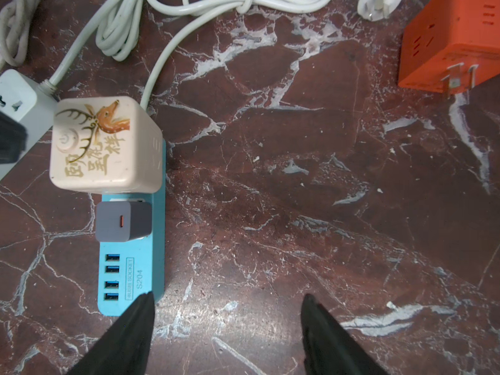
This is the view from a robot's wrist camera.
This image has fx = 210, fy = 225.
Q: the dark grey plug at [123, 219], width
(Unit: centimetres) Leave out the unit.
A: 2.8
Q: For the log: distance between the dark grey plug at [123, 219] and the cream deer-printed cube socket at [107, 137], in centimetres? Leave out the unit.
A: 5.7
